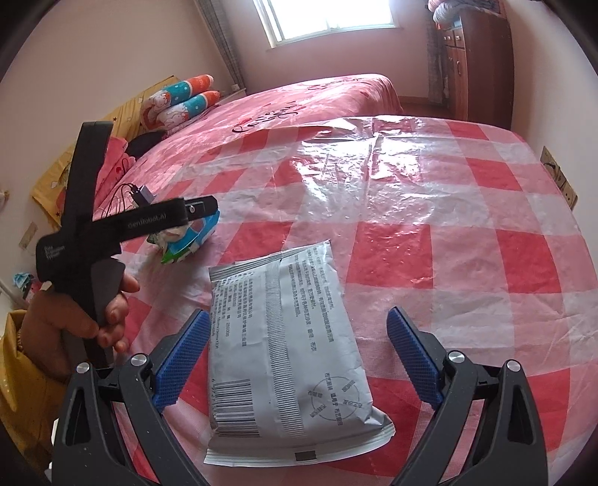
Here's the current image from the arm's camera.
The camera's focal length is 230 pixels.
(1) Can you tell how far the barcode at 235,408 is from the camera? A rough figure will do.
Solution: About 89 millimeters
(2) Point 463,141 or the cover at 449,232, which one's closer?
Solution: The cover at 449,232
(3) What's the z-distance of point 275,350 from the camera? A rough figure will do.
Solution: About 105 millimeters
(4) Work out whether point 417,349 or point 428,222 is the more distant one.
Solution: Point 428,222
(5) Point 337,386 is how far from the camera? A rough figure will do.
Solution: About 87 millimeters
